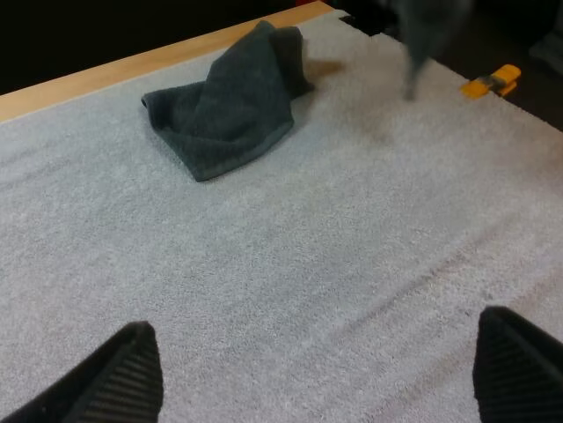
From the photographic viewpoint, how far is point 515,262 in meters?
0.503

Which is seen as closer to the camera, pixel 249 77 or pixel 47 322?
pixel 47 322

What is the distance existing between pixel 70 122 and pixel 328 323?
0.365 m

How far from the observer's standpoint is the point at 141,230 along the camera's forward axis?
490mm

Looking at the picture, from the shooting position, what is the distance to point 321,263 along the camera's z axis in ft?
1.578

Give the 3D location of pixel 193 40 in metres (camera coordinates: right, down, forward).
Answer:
(-0.145, -0.262, 0.778)

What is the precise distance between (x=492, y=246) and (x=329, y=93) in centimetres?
28.2

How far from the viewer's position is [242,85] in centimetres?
61.2

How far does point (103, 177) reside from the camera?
0.533 m

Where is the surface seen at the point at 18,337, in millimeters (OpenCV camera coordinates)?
(-207, 87, 405)

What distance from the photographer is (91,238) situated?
47.9 cm

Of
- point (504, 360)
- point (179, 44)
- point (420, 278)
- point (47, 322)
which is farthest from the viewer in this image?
point (179, 44)

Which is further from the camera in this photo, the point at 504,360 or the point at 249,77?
the point at 249,77

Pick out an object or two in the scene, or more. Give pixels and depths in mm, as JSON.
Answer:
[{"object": "small orange clip", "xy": [493, 81], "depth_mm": 752}, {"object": "towel", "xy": [230, 100], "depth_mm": 602}]

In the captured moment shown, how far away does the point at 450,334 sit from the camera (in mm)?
441

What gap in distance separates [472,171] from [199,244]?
311 millimetres

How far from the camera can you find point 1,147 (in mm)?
549

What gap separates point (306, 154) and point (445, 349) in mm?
257
